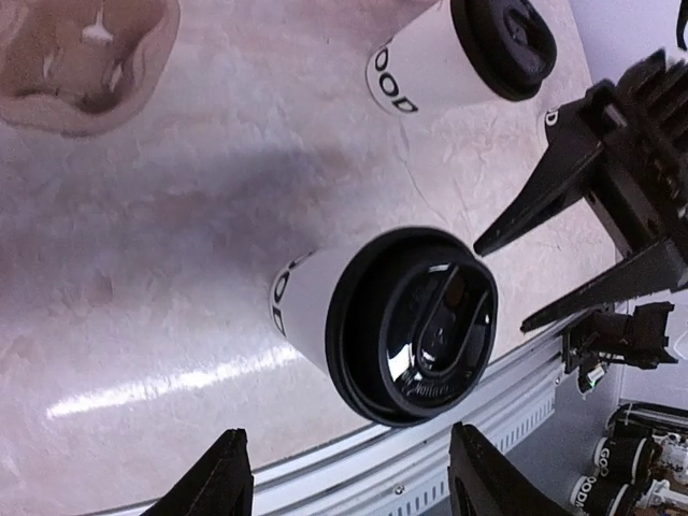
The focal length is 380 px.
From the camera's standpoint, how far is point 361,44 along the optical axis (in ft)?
0.891

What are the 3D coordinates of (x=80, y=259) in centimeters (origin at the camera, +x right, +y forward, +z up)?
(-14.9, 17.8, -0.1)

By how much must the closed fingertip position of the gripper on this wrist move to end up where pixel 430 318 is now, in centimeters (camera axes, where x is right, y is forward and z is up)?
(3.1, 4.8, 2.8)

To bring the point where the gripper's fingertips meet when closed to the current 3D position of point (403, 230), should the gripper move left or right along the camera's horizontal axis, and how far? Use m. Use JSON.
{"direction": "right", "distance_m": 0.022}

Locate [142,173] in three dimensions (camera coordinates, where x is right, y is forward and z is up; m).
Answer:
(-0.117, 0.195, 0.049)

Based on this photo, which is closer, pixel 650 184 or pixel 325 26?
pixel 650 184

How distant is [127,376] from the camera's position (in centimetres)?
19.2

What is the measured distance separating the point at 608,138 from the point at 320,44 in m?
0.210

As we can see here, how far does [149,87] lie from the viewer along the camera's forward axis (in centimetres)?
15.6

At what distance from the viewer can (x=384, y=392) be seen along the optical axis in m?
0.136

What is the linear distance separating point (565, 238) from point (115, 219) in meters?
0.495

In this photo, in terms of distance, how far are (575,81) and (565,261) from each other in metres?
0.302

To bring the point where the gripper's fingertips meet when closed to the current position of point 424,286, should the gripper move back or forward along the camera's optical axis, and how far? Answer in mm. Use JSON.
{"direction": "forward", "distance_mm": 46}

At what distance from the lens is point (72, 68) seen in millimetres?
165

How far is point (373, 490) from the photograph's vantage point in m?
0.285

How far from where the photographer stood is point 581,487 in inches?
20.62

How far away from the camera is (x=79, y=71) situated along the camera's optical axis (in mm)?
167

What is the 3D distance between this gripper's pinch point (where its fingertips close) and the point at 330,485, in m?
0.213

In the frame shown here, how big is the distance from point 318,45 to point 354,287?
0.665 feet

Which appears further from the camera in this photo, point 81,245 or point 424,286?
point 81,245

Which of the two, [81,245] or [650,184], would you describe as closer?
[650,184]

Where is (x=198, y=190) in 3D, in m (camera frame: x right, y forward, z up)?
(-0.088, 0.214, 0.040)

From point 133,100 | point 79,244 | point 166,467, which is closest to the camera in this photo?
point 133,100

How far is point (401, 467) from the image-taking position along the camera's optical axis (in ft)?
0.987

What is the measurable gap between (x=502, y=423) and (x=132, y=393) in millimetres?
371

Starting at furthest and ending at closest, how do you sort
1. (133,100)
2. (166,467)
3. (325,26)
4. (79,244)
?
(325,26)
(166,467)
(79,244)
(133,100)

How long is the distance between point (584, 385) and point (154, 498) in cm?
58.6
